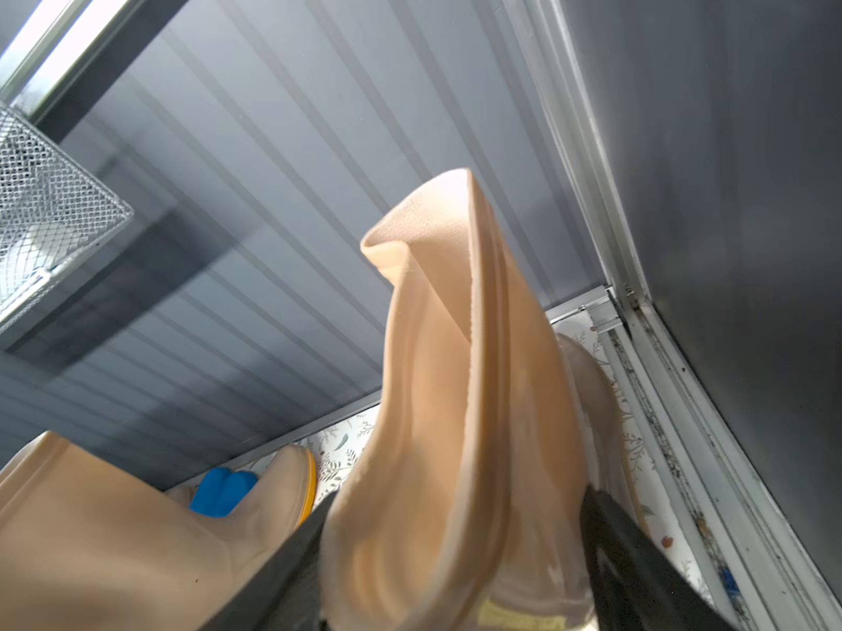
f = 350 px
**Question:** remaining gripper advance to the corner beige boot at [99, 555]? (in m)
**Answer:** 0.116

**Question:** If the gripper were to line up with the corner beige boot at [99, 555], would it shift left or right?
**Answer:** left

